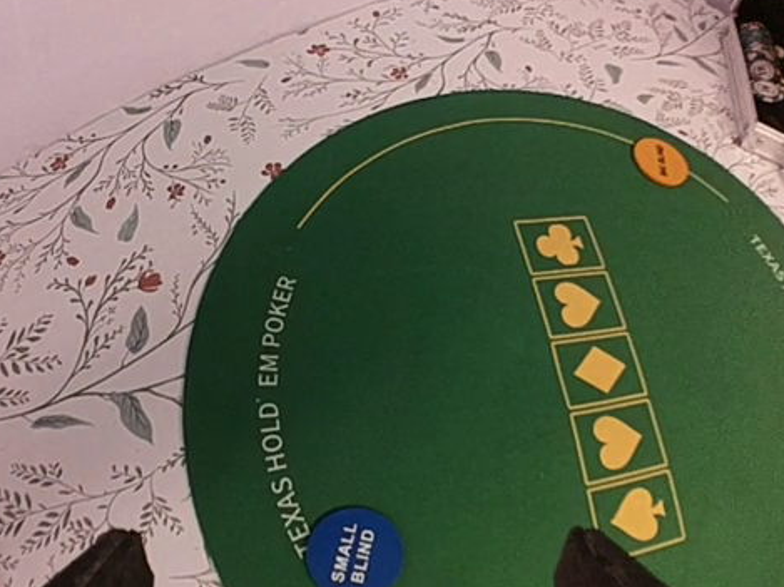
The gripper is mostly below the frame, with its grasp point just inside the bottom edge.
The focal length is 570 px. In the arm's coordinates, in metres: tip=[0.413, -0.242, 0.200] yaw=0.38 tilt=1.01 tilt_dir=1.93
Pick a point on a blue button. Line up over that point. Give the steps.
Blue button: at (353, 546)
Where the gripper would land: (343, 585)
Offset right in the image ≈ 0.005 m
Offset up in the image ≈ 0.021 m
Image right, in the arm's axes = (cos(yaw), sin(yaw)) = (cos(0.38), sin(0.38)) = (0.929, 0.371)
Image up, in the arm's axes = (-sin(yaw), cos(yaw)) = (-0.371, 0.929)
Move = offset right * image right + offset up * image up = 0.005 * (0.929, 0.371) + 0.021 * (-0.371, 0.929) = (-0.003, 0.021) m
New position = tip + move = (0.413, -0.242) + (-0.003, 0.021) = (0.410, -0.221) m
Length of the move = sqrt((-0.003)^2 + 0.021^2) = 0.021 m
Lined up before moving (within 0.02 m)? 0.021 >= 0.02, so no
